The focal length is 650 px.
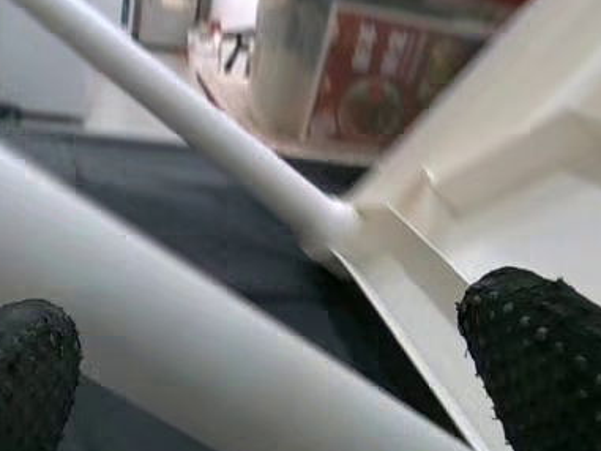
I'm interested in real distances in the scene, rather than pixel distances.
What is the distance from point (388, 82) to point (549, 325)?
86.0cm

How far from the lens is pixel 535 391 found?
0.085m

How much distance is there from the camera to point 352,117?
0.923 metres

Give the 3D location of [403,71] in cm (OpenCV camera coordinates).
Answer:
(13.8, -20.9, 91.2)

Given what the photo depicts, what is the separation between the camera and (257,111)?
0.992 meters

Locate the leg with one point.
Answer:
(117, 339)

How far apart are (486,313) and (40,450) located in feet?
0.215

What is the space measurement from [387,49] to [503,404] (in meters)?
0.848

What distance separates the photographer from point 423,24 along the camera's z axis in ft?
2.936

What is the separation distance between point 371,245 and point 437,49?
0.551 m

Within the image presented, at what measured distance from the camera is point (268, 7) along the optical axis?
960 mm

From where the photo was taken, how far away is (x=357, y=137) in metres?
0.936

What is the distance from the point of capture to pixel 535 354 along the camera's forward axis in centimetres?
8.5

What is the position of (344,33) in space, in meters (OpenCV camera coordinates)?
(0.057, -0.253, 0.876)

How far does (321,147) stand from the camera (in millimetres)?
932
